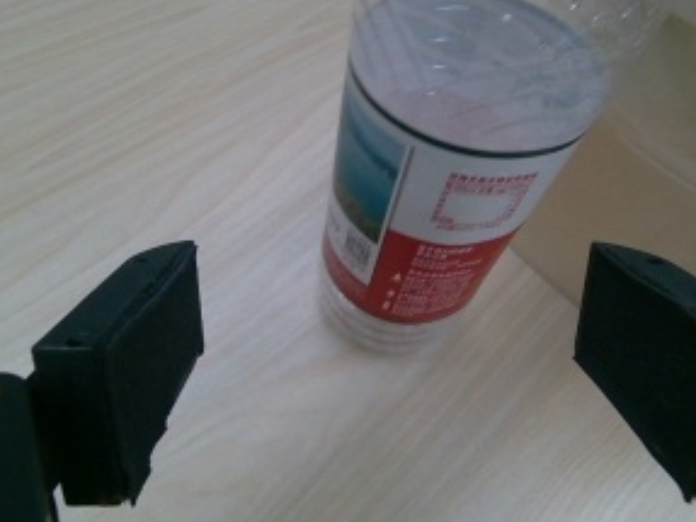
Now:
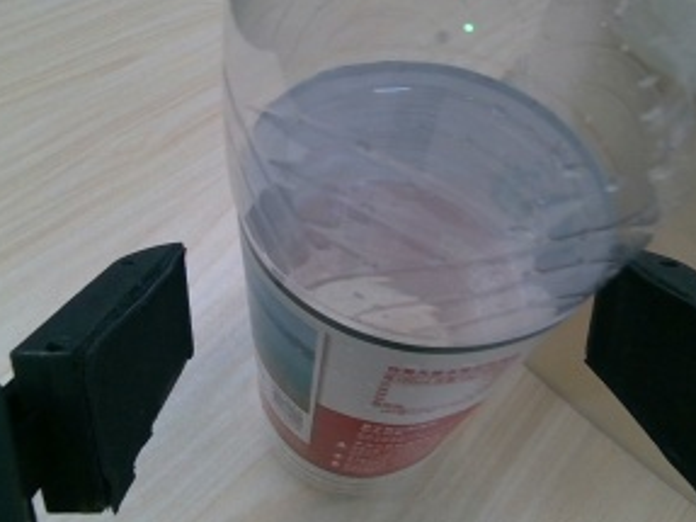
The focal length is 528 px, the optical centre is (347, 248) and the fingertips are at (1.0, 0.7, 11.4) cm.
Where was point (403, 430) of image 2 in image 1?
[448, 254]
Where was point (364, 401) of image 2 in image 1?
[425, 217]
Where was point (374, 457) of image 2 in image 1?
[420, 292]
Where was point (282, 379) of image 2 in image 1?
[359, 215]
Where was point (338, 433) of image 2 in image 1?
[397, 262]
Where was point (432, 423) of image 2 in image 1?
[470, 248]
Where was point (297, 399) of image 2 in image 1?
[369, 231]
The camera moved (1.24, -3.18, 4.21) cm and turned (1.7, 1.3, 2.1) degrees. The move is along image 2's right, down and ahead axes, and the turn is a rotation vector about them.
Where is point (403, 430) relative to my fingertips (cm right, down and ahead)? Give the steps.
Match in image 1: (448, 254)
Lens distortion: small
Corrected for the turn = (448, 254) rotated by (-1.7, -1.3, -2.1) degrees = (436, 266)
Shift in y = 266 - 430 = -164 px
Pixels from centre = 266 - 248 = 18 px
Depth = (focal length * move down - pixels from centre * move ahead) / shift = (528 * (-3.18) - 18 * 4.21) / (-164) = (-1679.04 - 75.78) / (-164) = -1754.82 / (-164) = 10.7 cm
Right of the camera = (x - centre x) * depth / focal length = (403 - 347) * 10.7 / 528 = 1.1 cm
Down from the camera = (y - centre y) * depth / focal length = (430 - 248) * 10.7 / 528 = 3.7 cm
From the fingertips = (right, down, depth) - fingertips = (1.1, 3.7, 10.7) - (1.0, 0.7, 11.4) = (0.1, 3.0, -0.7) cm
If I closed now, would that point be between the fingertips? no
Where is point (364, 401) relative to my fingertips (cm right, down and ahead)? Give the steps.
Match in image 1: (425, 217)
Lens distortion: small
Corrected for the turn = (425, 217) rotated by (-1.7, -1.3, -2.1) degrees = (412, 230)
Shift in y = 230 - 401 = -171 px
Pixels from centre = 230 - 248 = -18 px
Depth = (focal length * move down - pixels from centre * move ahead) / shift = (528 * (-3.18) - (-18) * 4.21) / (-171) = (-1679.04 - (-75.78)) / (-171) = -1603.26 / (-171) = 9.4 cm
Right of the camera = (x - centre x) * depth / focal length = (364 - 347) * 9.4 / 528 = 0.3 cm
Down from the camera = (y - centre y) * depth / focal length = (401 - 248) * 9.4 / 528 = 2.7 cm
From the fingertips = (right, down, depth) - fingertips = (0.3, 2.7, 9.4) - (1.0, 0.7, 11.4) = (-0.7, 2.0, -2.0) cm
If I closed now, would that point be between the fingertips? maybe
